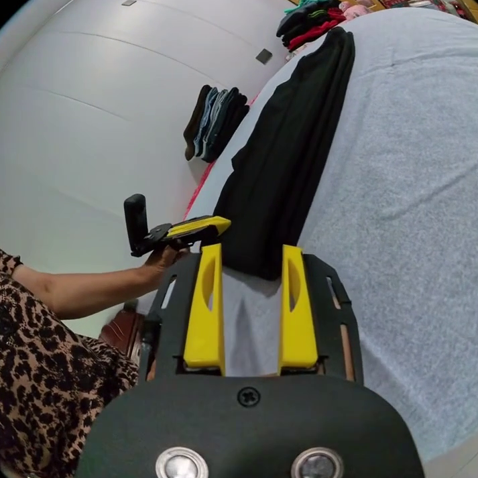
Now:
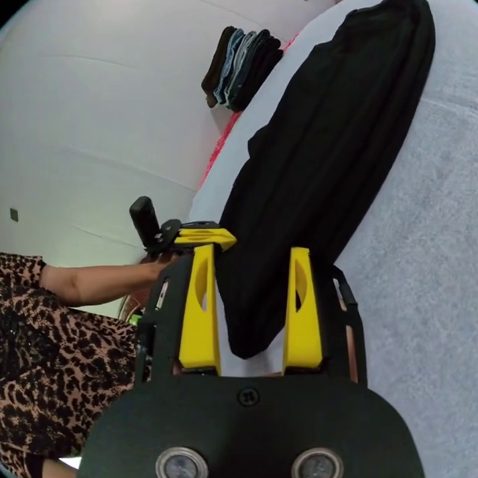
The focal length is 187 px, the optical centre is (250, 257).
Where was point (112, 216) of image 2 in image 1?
[89, 265]
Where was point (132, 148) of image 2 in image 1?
[114, 196]
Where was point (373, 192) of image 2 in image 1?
[334, 121]
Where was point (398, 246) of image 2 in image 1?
[360, 128]
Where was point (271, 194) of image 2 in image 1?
[260, 168]
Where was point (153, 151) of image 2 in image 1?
hidden
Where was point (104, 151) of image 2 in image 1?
[88, 197]
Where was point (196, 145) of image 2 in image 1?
[174, 195]
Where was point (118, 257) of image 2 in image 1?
hidden
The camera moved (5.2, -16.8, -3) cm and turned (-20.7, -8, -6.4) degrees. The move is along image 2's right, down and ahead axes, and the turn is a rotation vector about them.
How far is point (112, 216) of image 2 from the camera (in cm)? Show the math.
Same point in image 1: (89, 265)
Lens distortion: too large to triangulate
Depth ~ 120.1 cm
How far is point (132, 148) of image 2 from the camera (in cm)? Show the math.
Same point in image 1: (114, 196)
Lens distortion: too large to triangulate
Depth ~ 96.0 cm
